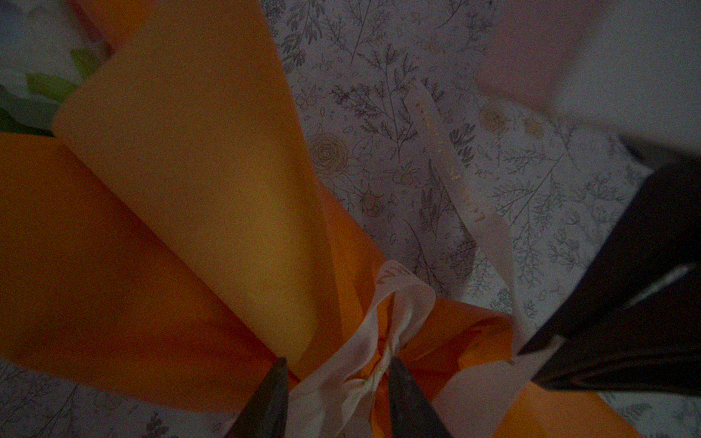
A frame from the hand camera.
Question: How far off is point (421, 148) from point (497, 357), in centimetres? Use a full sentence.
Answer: The distance separating point (497, 357) and point (421, 148) is roughly 16 cm.

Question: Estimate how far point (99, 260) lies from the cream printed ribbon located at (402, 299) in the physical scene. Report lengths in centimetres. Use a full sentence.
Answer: Measured in 3D, the distance from the cream printed ribbon located at (402, 299) to point (99, 260) is 14 cm.

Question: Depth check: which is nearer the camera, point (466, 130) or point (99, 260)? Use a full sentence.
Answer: Of point (99, 260) and point (466, 130), the one nearer the lens is point (99, 260).

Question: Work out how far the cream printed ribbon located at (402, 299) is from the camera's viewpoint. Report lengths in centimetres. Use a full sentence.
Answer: The estimated depth of the cream printed ribbon located at (402, 299) from the camera is 12 cm.

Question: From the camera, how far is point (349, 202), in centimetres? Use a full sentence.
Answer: Measured from the camera, point (349, 202) is 20 cm away.

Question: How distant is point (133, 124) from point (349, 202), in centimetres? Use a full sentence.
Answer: From point (349, 202) to point (133, 124) it is 14 cm.

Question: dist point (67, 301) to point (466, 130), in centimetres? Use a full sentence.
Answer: The segment joining point (67, 301) and point (466, 130) has a length of 28 cm.

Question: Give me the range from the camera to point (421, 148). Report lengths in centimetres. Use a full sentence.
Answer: Point (421, 148) appears at a camera distance of 22 cm.

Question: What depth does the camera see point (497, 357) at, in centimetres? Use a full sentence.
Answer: Seen from the camera, point (497, 357) lies at a depth of 12 cm.

